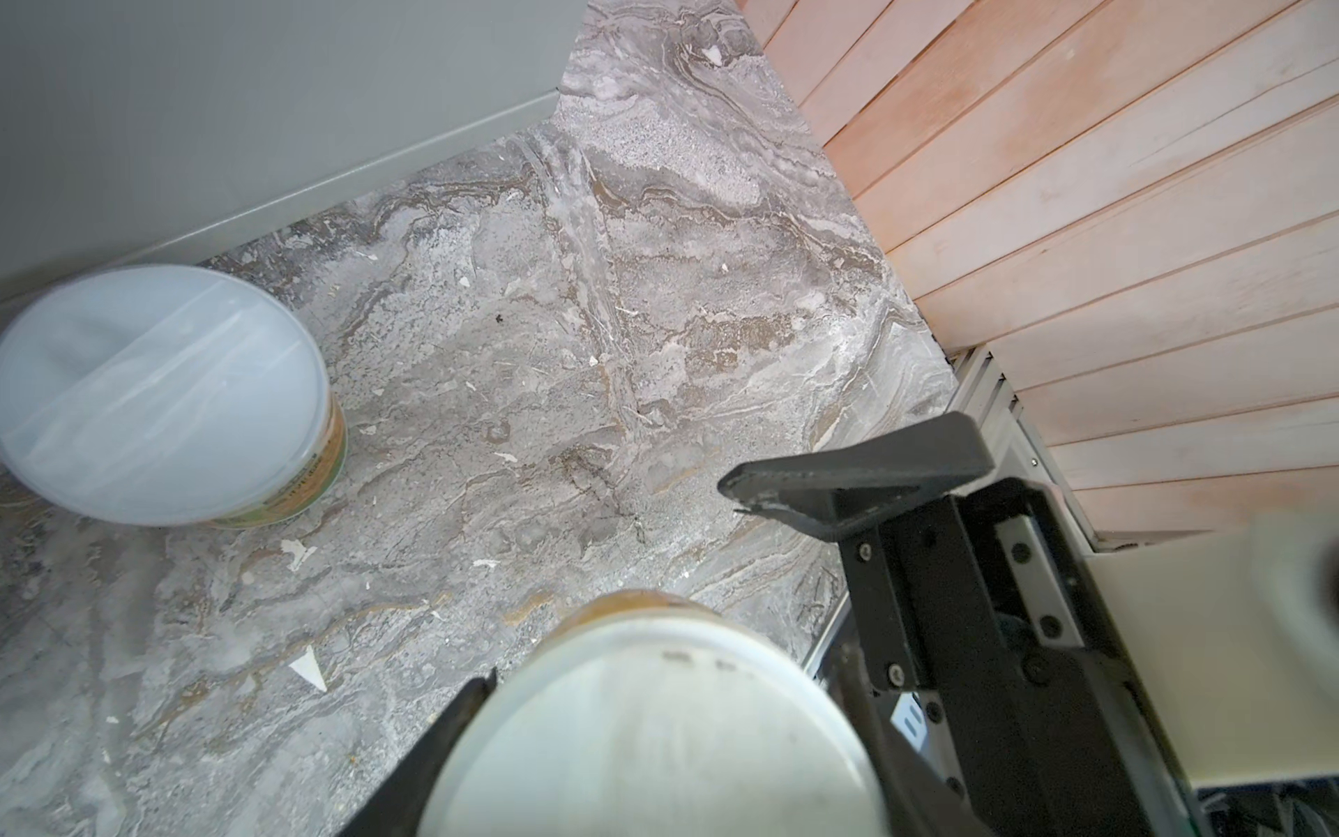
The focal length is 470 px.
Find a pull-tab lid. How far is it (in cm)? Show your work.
Location: (164, 388)
Endpoints: (164, 265), (164, 524)
Apparent span = 524 - 265 = 259 px
True span: about 7.4 cm
Distance from the camera = focal length * true span / apparent span = 470 * 7.4 / 259 = 13.4 cm
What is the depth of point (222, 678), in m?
0.20
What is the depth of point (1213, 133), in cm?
36.6
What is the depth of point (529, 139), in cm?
31.2
